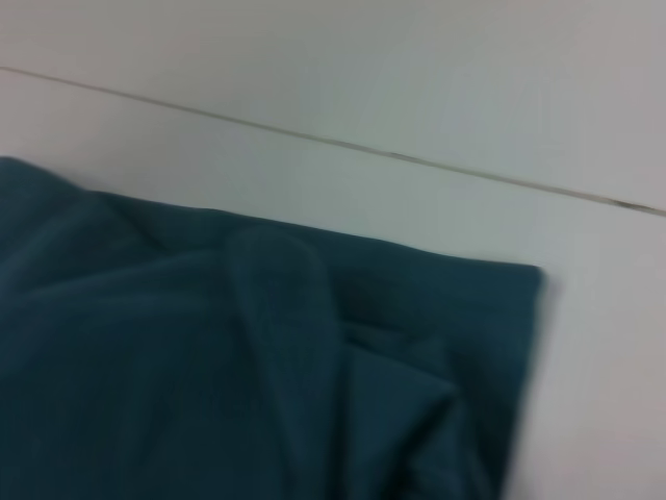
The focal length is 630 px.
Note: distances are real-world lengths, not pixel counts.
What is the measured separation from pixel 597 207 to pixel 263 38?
0.217 m

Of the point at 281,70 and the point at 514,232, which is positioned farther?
the point at 281,70

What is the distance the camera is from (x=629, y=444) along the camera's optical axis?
0.767 ft

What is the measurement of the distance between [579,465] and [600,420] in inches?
0.78

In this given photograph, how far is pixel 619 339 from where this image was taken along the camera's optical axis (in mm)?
257

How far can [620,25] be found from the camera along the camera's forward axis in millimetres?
359

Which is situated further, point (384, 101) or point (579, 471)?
point (384, 101)

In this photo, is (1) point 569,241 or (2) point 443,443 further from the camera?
(1) point 569,241

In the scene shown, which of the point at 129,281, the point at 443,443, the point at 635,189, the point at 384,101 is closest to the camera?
the point at 443,443

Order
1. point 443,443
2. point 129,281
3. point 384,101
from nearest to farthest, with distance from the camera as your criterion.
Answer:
point 443,443, point 129,281, point 384,101

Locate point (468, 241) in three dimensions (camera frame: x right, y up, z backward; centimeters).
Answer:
(6.0, 0.6, -28.9)

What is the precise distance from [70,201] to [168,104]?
86 mm

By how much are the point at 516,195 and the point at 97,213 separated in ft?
0.657

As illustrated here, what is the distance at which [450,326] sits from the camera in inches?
10.23

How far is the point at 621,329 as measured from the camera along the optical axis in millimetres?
259

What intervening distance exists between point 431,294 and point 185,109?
0.590 ft

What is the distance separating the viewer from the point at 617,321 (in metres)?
0.261

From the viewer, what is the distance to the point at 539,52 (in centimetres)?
35.3

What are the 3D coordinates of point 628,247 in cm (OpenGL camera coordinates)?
(12.7, 0.3, -28.0)

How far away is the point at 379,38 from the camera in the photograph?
0.373 metres

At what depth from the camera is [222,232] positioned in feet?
0.971

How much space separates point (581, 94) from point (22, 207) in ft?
0.933

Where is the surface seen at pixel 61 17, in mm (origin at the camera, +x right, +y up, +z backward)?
(-179, 153, -412)
